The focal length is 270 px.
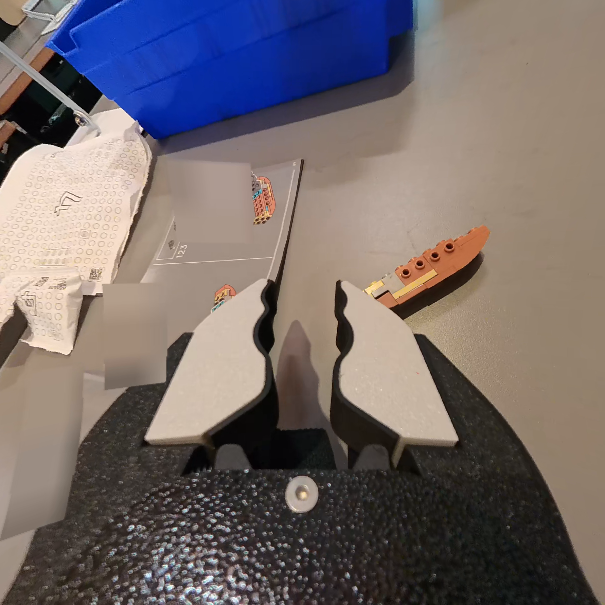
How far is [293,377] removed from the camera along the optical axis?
0.16 meters

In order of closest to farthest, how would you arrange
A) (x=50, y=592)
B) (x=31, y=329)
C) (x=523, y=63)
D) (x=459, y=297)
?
(x=50, y=592) → (x=459, y=297) → (x=523, y=63) → (x=31, y=329)

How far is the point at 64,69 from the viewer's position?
1.29 meters

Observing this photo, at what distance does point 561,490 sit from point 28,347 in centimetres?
38.8

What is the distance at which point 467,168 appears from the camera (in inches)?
6.71

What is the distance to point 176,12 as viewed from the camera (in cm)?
20.5

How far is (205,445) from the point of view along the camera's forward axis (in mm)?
61

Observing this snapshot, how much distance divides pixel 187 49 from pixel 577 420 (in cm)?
34.7

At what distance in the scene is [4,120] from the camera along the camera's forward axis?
3.669 feet

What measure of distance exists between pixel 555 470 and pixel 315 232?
0.560 feet

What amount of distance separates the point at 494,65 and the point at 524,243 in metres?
0.15

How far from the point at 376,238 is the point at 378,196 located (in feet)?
0.11

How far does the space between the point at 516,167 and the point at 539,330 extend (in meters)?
0.10

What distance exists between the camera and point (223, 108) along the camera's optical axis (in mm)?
277

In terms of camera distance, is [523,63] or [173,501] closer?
[173,501]

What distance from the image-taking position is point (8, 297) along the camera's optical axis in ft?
0.79

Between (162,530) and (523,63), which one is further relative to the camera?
(523,63)

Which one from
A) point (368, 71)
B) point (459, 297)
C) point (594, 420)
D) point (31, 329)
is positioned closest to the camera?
point (594, 420)

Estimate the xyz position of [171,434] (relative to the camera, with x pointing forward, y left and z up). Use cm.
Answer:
(6.2, 3.0, -3.0)

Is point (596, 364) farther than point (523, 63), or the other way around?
point (523, 63)

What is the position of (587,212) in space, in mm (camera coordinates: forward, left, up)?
(137, -144, 45)

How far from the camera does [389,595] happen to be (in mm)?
38

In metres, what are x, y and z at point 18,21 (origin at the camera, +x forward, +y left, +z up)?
(1.219, 1.221, 1.209)
